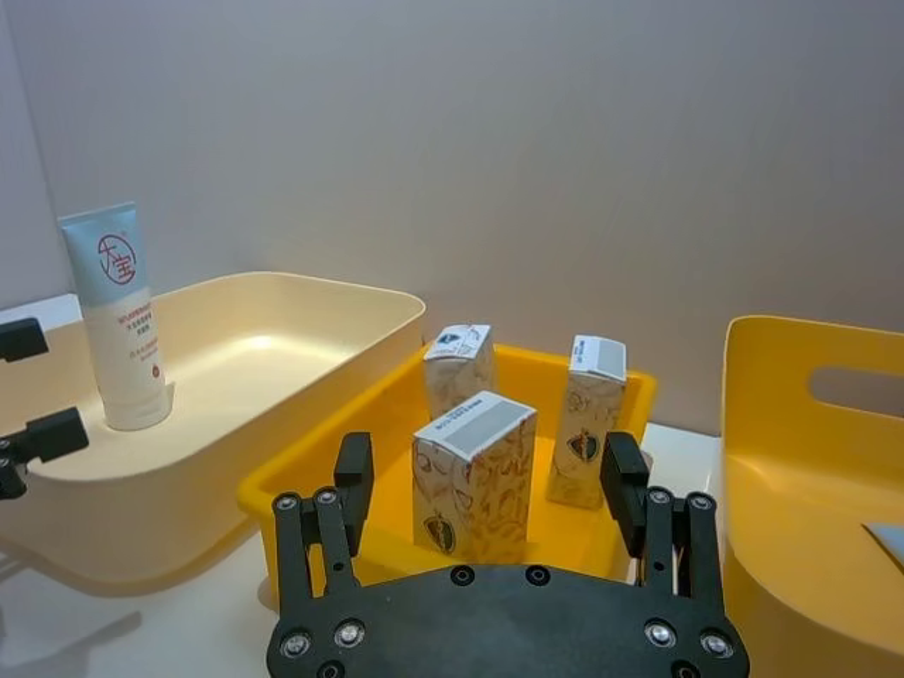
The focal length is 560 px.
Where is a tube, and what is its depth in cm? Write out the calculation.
Location: (105, 246)
Opposite edges: (96, 210), (145, 427)
Apparent span = sqrt((145 - 96)**2 + (427 - 210)**2) = 222 px
Physical span ~ 17.4 cm
Distance from the camera = focal length * physical span / apparent span = 560 * 17.4 / 222 = 43.9 cm
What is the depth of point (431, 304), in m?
0.547
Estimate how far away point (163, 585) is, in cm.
30.5
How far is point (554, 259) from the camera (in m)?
0.478
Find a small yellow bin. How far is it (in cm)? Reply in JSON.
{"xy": [569, 537], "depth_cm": 34.3}
